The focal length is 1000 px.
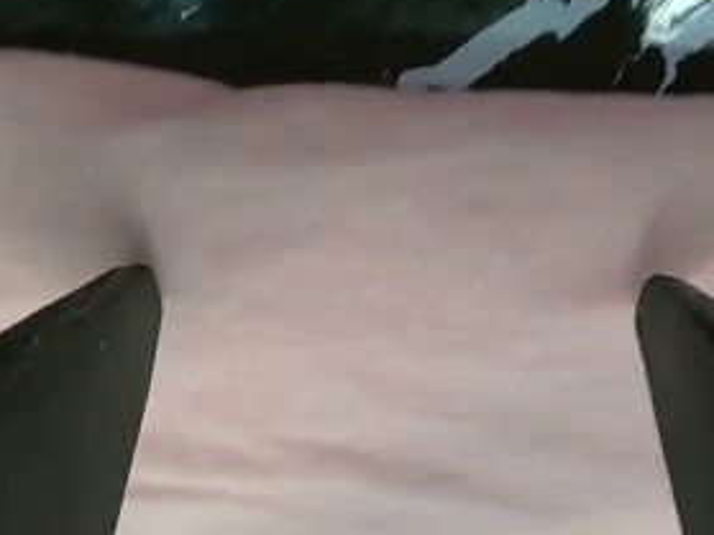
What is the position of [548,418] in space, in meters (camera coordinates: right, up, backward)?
(0.035, -0.027, -0.182)

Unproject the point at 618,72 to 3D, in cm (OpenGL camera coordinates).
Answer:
(3.5, 2.6, -12.9)

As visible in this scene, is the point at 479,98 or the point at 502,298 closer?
the point at 479,98

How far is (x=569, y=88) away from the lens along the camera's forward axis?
0.13m

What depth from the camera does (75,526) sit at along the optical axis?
128mm

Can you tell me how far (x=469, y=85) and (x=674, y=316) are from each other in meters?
0.05

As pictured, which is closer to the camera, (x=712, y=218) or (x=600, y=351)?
(x=712, y=218)

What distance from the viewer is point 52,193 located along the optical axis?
140 mm

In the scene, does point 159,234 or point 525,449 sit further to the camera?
point 525,449

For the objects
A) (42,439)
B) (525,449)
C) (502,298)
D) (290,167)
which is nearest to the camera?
(42,439)

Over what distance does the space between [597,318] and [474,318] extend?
2.0 centimetres

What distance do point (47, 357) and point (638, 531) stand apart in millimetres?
142

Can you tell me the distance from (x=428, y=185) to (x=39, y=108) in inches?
2.08

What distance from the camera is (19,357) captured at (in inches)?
4.45

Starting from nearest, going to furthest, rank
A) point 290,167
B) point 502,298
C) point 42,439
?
point 42,439 → point 290,167 → point 502,298

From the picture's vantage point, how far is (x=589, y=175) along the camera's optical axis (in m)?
0.14

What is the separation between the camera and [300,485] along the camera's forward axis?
197mm

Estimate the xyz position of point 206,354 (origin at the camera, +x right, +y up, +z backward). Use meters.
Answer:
(-0.025, -0.014, -0.168)

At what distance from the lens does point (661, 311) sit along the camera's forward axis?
0.493 feet

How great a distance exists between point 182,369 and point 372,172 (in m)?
0.06

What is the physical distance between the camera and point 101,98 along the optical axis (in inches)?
5.10

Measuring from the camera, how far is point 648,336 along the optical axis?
15.8 centimetres
